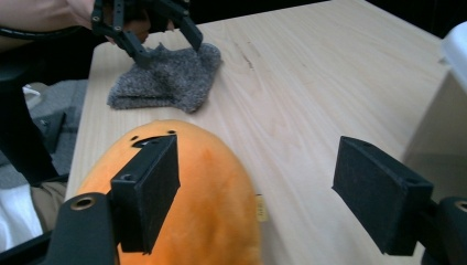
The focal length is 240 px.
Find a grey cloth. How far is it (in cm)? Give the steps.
Pixel: (174, 84)
Edge pixels: (123, 73), (213, 79)
Apparent span = √((213 − 123)² + (79 − 73)²) = 90 px
Physical span ≈ 12.6 cm
Depth = focal length × physical span / apparent span = 240 × 12.6 / 90 = 33.6 cm
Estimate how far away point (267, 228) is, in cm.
21.6
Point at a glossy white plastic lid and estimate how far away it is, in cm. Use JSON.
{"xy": [454, 41], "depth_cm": 16.2}
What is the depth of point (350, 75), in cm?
36.3
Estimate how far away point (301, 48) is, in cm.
42.4
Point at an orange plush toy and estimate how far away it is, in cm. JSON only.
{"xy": [209, 231], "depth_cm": 13.3}
